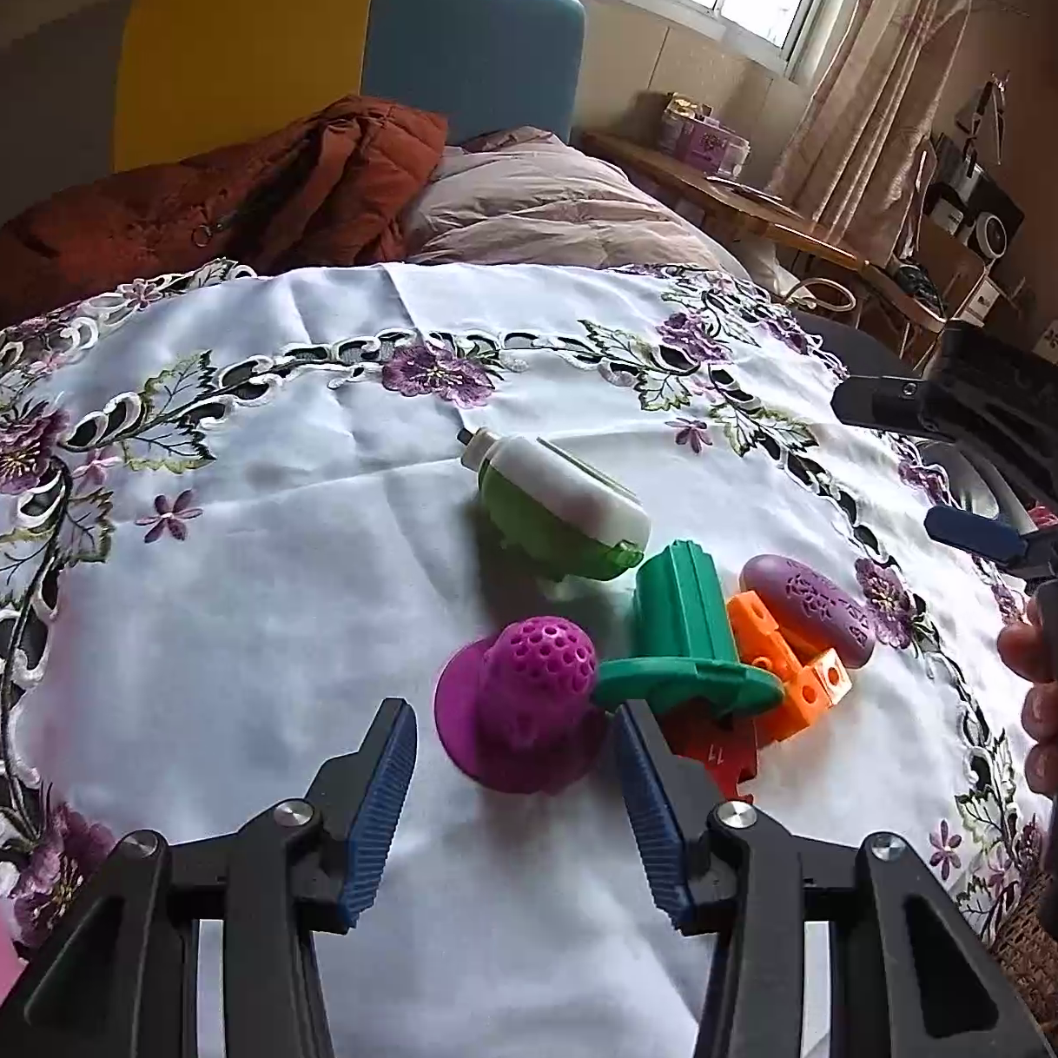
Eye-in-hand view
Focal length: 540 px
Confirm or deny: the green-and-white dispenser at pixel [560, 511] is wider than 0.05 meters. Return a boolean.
False
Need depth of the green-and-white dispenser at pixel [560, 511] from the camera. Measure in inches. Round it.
7 inches
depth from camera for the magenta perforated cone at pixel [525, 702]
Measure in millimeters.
138 millimeters
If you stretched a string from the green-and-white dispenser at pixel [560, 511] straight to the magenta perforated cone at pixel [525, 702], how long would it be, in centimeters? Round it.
6 centimeters
